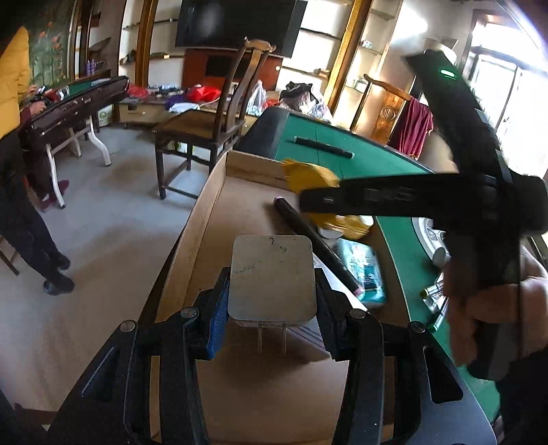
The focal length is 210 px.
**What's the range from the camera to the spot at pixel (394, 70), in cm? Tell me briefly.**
Its depth is about 137.0 cm.

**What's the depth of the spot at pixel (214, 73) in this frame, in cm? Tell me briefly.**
Somewhere near 180.9 cm.

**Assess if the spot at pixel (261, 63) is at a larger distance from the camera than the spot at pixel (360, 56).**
No

